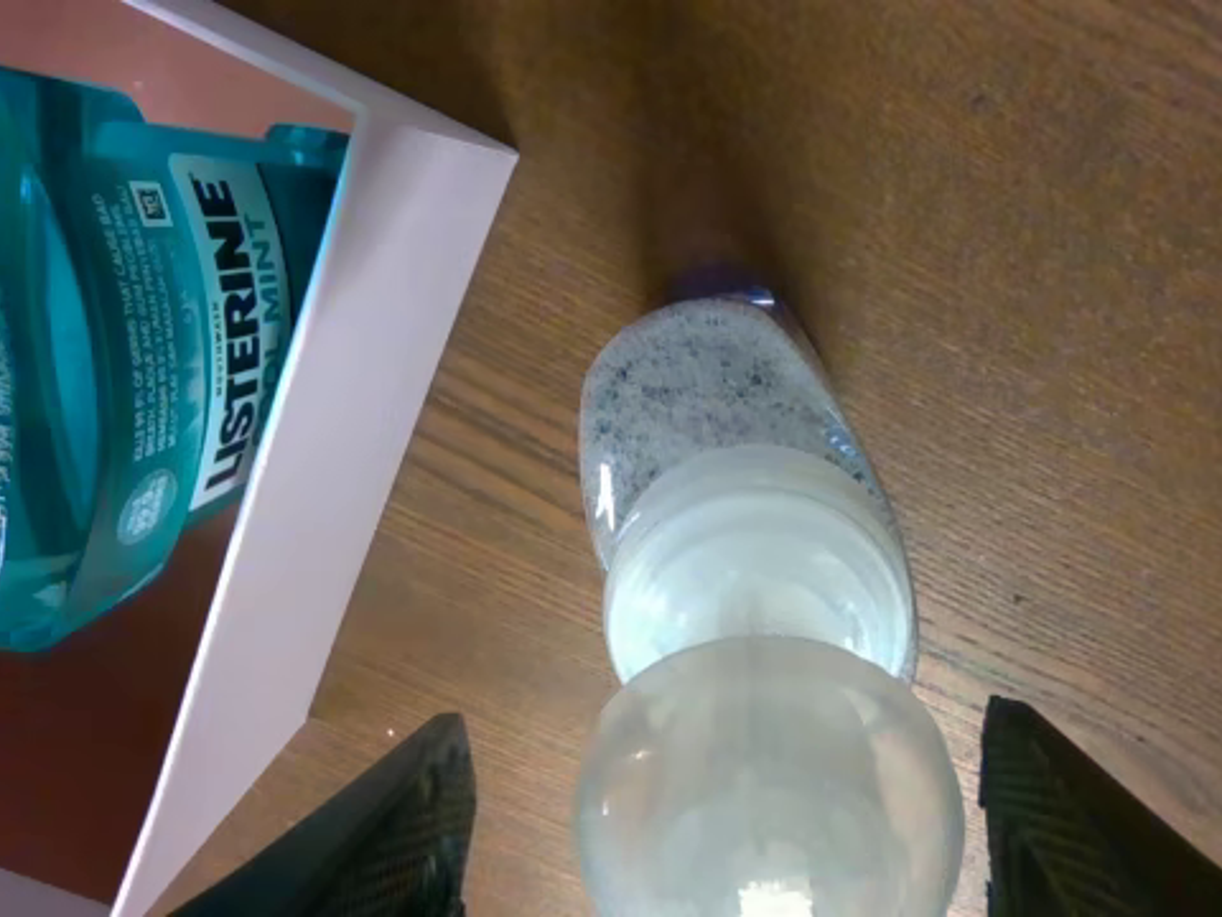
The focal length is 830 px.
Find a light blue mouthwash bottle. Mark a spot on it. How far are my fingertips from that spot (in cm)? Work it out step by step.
Where the fingertips would meet: at (693, 759), depth ≈ 9.5 cm
Light blue mouthwash bottle: at (105, 238), depth ≈ 10.3 cm
Ahead = object depth - fingertip depth = 10.3 - 9.5 = 0.8 cm
Right of the fingertips ≈ -7.4 cm
Down from the fingertips ≈ -6.2 cm
Distance = √(ahead² + right² + down²) = √(0.8² + (-7.4)² + (-6.2)²) = 9.7 cm
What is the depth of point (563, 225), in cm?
21.7
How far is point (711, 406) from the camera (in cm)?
12.4
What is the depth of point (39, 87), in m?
0.097
